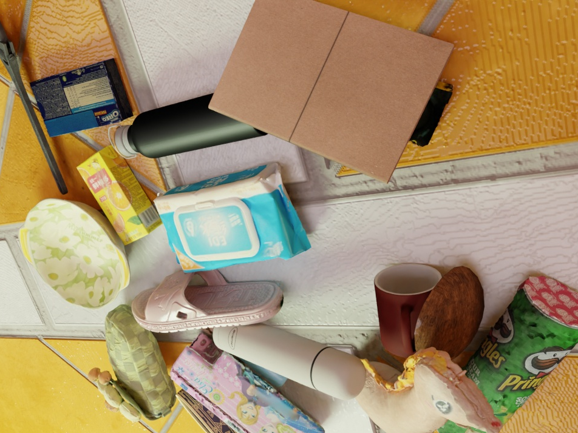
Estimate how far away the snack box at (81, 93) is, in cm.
76.9
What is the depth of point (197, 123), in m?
0.658
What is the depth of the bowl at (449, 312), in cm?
59.1
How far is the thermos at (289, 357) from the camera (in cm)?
68.7
